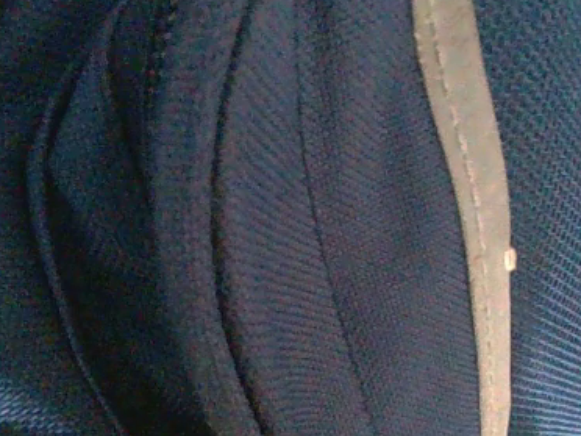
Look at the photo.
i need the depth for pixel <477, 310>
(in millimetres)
115 mm.

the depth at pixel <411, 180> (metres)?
0.099 m.

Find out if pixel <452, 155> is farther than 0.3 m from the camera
No.

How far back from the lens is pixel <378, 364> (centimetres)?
10.3 cm.

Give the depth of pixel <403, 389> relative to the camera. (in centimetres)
10.8 cm.

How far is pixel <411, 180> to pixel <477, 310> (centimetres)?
3.2 cm.

